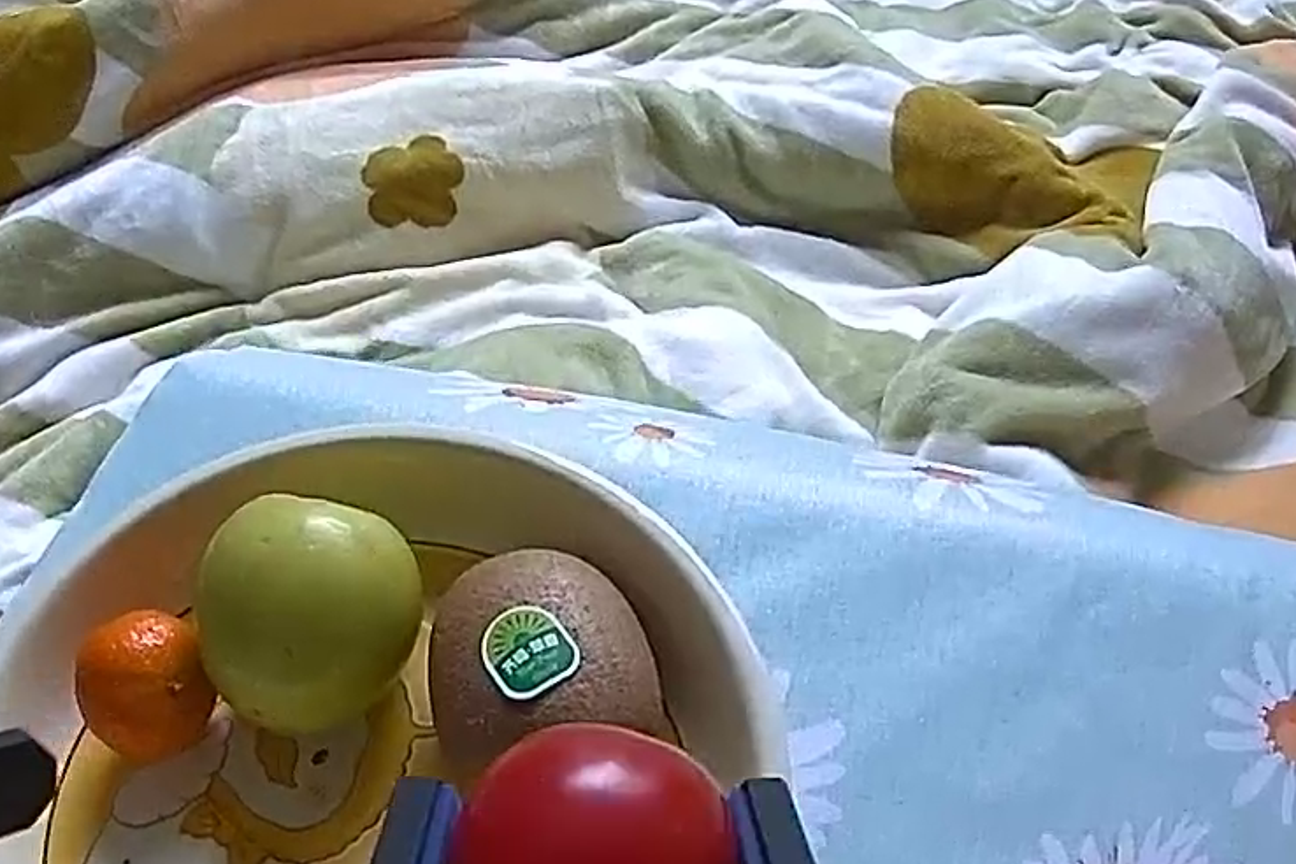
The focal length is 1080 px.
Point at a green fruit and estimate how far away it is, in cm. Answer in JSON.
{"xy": [311, 590], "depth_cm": 22.8}
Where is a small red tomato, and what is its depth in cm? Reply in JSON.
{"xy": [594, 845], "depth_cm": 10.2}
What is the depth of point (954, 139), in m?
0.586
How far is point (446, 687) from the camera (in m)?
0.228
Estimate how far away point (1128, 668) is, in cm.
24.9
